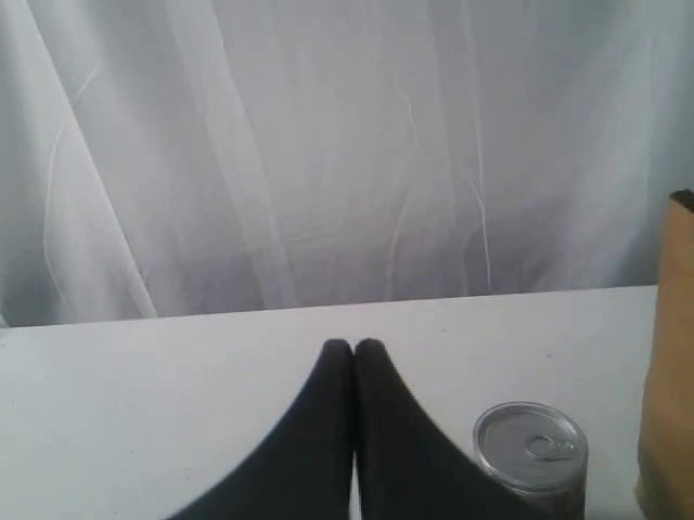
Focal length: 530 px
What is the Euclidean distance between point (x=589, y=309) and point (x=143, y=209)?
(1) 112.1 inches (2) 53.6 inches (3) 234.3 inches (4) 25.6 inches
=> 4
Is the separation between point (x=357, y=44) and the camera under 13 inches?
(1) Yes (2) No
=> 2
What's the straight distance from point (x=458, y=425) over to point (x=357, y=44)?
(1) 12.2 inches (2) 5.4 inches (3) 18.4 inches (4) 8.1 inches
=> 3
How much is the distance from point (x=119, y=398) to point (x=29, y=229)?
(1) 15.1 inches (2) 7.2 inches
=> 1
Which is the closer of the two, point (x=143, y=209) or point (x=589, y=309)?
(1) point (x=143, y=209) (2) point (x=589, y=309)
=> 2
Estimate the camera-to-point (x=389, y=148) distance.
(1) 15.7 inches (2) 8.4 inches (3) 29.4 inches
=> 3
